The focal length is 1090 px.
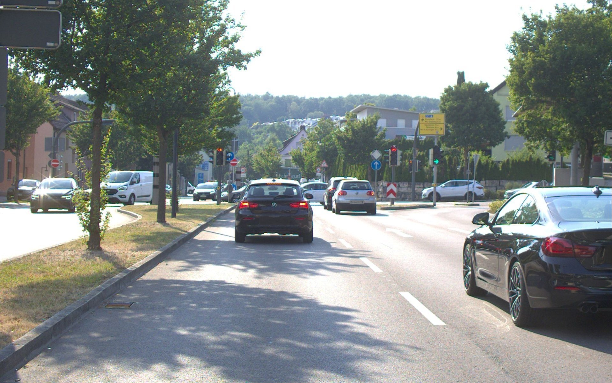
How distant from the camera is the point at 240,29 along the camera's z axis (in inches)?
1175

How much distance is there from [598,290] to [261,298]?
484 centimetres

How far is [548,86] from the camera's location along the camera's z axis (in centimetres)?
3609

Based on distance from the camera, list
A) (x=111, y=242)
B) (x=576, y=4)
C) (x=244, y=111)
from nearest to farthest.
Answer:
(x=111, y=242), (x=576, y=4), (x=244, y=111)

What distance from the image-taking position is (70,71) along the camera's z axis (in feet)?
58.1

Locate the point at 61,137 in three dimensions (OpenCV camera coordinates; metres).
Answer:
(-17.67, -3.66, 79.58)

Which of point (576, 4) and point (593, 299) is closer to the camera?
point (593, 299)

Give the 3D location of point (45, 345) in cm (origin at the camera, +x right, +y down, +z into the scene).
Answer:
(-215, 130, 908)

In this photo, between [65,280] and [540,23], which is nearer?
[65,280]

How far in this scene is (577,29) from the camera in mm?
36775

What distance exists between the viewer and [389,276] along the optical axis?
1647 centimetres

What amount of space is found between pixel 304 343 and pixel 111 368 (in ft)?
6.60

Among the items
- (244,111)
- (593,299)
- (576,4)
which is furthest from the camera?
(244,111)

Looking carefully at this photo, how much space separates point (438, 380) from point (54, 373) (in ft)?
9.49

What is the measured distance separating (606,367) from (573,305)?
0.96m

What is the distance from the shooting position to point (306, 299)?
43.9 ft

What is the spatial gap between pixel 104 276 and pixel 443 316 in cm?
495

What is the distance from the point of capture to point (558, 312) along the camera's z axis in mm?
9738

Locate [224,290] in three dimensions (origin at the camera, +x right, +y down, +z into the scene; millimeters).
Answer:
(-1036, 1331, 14200)

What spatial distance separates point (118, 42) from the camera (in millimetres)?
17794

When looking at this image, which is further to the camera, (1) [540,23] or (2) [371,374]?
(1) [540,23]

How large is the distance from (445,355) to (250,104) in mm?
42928

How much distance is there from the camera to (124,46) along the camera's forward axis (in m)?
17.8
